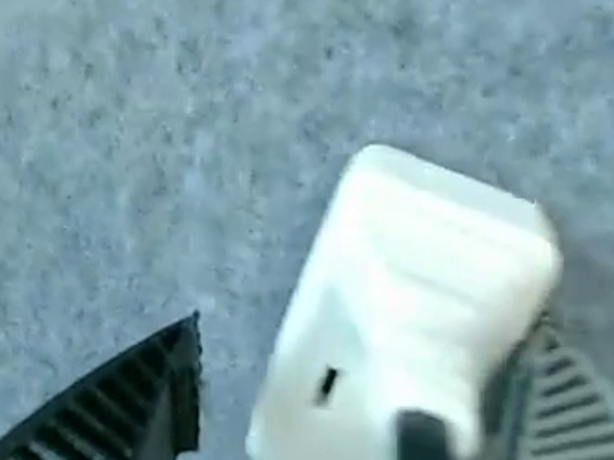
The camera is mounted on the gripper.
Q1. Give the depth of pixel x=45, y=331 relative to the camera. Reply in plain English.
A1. 7.7 in or so.

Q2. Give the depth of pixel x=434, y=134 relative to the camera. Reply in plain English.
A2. Maybe 5.7 in.

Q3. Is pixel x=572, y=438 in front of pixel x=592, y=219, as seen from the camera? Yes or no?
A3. yes

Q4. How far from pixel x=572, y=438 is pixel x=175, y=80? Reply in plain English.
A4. I'd say 4.0 in.

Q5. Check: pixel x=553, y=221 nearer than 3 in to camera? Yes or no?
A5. no

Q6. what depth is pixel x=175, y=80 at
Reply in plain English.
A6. About 6.5 in.

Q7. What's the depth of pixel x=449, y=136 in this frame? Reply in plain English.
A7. The camera is 5.6 in from pixel x=449, y=136.

